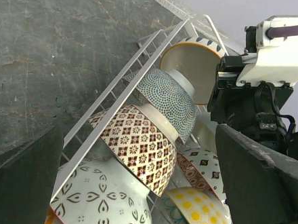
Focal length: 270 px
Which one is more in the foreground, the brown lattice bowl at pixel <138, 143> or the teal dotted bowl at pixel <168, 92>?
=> brown lattice bowl
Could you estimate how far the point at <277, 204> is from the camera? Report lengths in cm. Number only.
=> 8.3
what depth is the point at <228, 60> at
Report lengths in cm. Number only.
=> 27.7
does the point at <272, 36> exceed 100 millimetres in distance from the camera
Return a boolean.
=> True
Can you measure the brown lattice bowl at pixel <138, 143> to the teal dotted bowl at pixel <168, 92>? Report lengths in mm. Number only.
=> 76
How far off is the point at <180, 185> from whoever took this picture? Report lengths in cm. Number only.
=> 50.8
